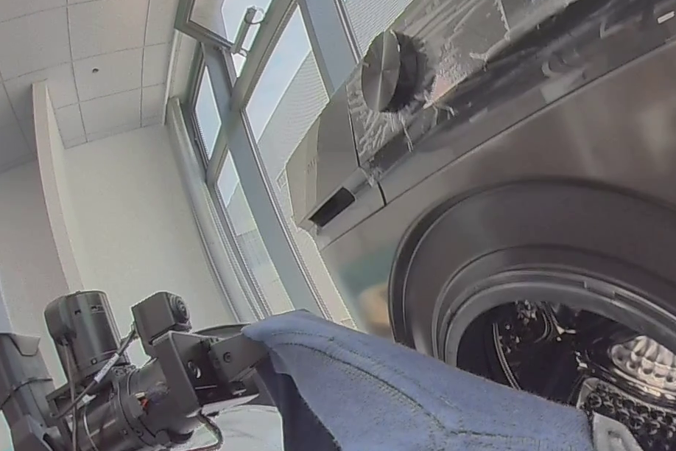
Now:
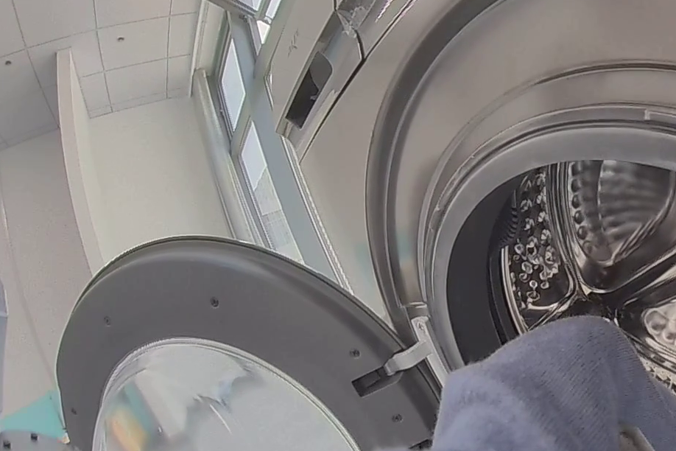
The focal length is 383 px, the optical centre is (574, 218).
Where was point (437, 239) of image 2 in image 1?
[449, 330]
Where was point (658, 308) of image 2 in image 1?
[621, 344]
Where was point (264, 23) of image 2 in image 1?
[240, 55]
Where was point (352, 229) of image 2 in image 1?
[373, 311]
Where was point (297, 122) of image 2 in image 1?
[319, 222]
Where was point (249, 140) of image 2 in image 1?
[225, 169]
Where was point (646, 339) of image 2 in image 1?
[613, 369]
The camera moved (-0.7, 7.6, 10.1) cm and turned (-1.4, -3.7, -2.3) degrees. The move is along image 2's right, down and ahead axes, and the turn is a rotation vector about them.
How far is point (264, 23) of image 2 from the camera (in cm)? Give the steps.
In image 1: (240, 55)
Lens distortion: too large to triangulate
Depth ≈ 182.1 cm
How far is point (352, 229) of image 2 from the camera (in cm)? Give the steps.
In image 1: (373, 311)
Lens distortion: too large to triangulate
Depth ≈ 31.2 cm
